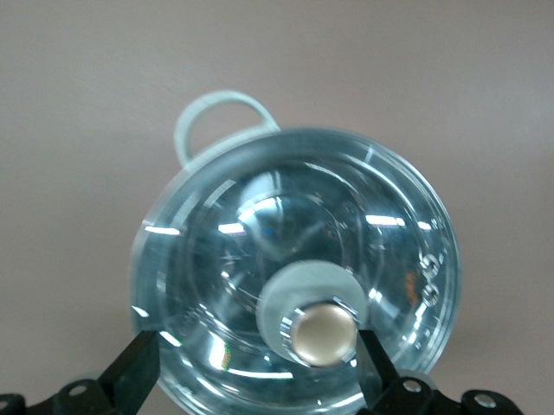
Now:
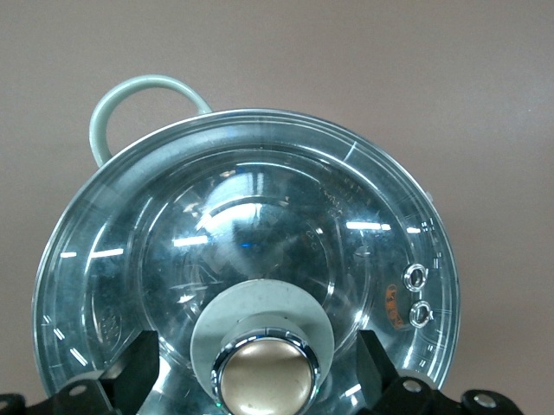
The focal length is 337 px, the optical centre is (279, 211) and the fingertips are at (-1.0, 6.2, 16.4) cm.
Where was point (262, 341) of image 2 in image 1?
[321, 306]
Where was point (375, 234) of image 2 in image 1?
[389, 228]
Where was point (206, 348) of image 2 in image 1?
[275, 311]
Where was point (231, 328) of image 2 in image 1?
[295, 296]
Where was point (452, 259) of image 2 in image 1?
[457, 253]
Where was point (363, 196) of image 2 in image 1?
[381, 195]
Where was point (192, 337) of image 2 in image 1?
[263, 302]
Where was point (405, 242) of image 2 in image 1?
[418, 236]
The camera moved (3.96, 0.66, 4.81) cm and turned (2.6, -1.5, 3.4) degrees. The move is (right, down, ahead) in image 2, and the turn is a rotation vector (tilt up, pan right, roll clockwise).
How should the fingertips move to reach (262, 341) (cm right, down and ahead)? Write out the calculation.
Same point in image 1: (321, 306)
Lens distortion: small
With the camera's turn undone = (321, 306) rotated by (-2.6, 1.5, -3.4) degrees = (337, 320)
Shift in x = 337 - 262 = 75 px
Pixels from centre = 337 - 279 = 58 px
Depth = (focal length * move right - pixels from centre * move ahead) / shift = (337 * 3.96 - 58 * 4.81) / 75 = (1334.52 - 278.98) / 75 = 1055.54 / 75 = 14.1 cm
Right of the camera = (x - centre x) * depth / focal length = (262 - 279) * 14.1 / 337 = -0.7 cm
Down from the camera = (y - centre y) * depth / focal length = (341 - 211) * 14.1 / 337 = 5.4 cm
Offset = (right, down, depth) - fingertips = (-0.7, 5.4, 14.1) - (-1.0, 6.2, 16.4) = (0.3, -0.8, -2.3) cm
If I closed now, would that point be between the fingertips? yes
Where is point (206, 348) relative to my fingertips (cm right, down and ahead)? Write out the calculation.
Same point in image 1: (275, 311)
Lens distortion: small
With the camera's turn undone = (275, 311) rotated by (-2.6, 1.5, -3.4) degrees = (290, 328)
Shift in x = 290 - 206 = 84 px
Pixels from centre = 290 - 279 = 11 px
Depth = (focal length * move right - pixels from centre * move ahead) / shift = (337 * 3.96 - 11 * 4.81) / 84 = (1334.52 - 52.91) / 84 = 1281.61 / 84 = 15.3 cm
Right of the camera = (x - centre x) * depth / focal length = (206 - 279) * 15.3 / 337 = -3.3 cm
Down from the camera = (y - centre y) * depth / focal length = (348 - 211) * 15.3 / 337 = 6.2 cm
Offset = (right, down, depth) - fingertips = (-3.3, 6.2, 15.3) - (-1.0, 6.2, 16.4) = (-2.3, 0.0, -1.1) cm
If I closed now, would that point be between the fingertips? maybe
